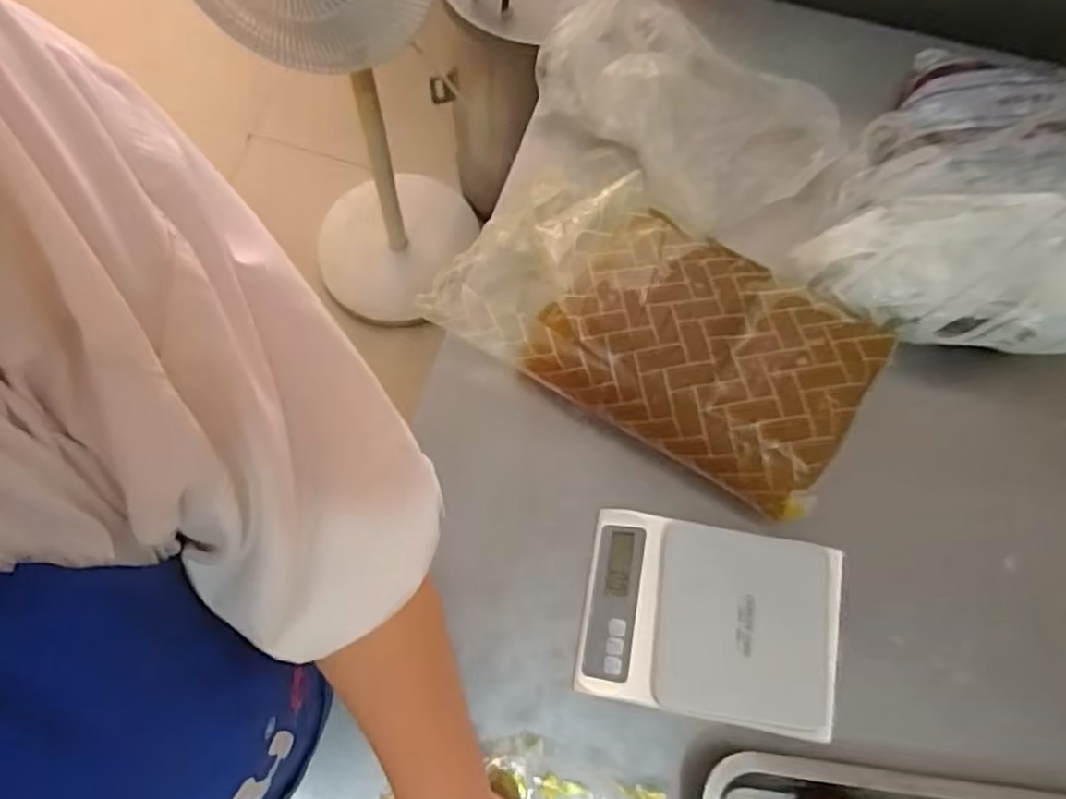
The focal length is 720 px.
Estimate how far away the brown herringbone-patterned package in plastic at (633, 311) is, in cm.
60.6
